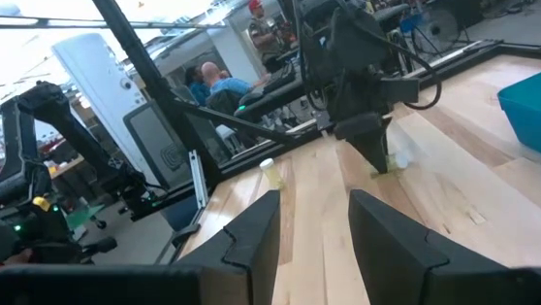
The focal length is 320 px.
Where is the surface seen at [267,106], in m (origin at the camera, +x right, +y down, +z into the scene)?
(-0.013, -0.193, 1.318)

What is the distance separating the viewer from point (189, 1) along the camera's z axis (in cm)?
434.1

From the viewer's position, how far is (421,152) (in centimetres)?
47.4

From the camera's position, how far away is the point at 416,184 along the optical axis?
41.0 centimetres

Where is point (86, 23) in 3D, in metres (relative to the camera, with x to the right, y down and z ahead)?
(-2.135, -1.497, 3.704)

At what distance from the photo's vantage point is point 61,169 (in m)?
3.670

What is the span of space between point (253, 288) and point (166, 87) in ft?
2.486

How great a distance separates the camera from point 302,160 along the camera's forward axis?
68.6 cm

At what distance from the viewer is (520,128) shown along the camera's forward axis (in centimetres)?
35.6

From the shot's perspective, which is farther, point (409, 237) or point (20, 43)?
point (20, 43)

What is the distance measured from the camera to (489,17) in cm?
419.3

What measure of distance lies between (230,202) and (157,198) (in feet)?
1.132

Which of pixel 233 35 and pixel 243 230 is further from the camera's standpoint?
pixel 233 35

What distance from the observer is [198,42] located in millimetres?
4518

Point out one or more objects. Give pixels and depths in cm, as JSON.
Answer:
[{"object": "table", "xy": [308, 204], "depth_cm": 51.0}]

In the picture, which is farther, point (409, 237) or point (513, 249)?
point (513, 249)

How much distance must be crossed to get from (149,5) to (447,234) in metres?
4.847

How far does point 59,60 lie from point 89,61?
33.8 centimetres
